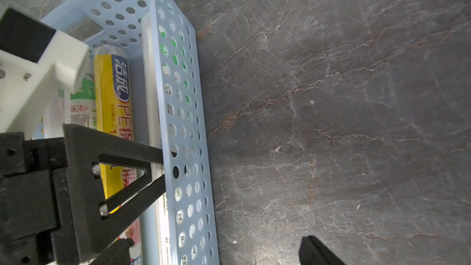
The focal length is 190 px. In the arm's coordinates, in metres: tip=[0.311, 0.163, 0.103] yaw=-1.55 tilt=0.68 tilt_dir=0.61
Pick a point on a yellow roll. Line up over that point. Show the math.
Yellow roll: pixel (114, 99)
Going straight down, the gripper lands at: (255, 211)
Gap right in the image ≈ -0.155 m
Gap up in the image ≈ 0.112 m
Image right, in the arm's axes = (cos(yaw), sin(yaw)) = (cos(-1.55), sin(-1.55)) = (0.021, -1.000)
Image up, in the arm's axes = (-sin(yaw), cos(yaw)) = (1.000, 0.021)
Move = gap right * image right + gap up * image up = -0.155 * (0.021, -1.000) + 0.112 * (1.000, 0.021) = (0.109, 0.157) m
New position = tip + move = (0.311, 0.163) + (0.109, 0.157) = (0.420, 0.320) m
Length of the move = sqrt(0.109^2 + 0.157^2) = 0.191 m
Lined up to begin with (within 0.02 m)? 0.191 >= 0.02, so no
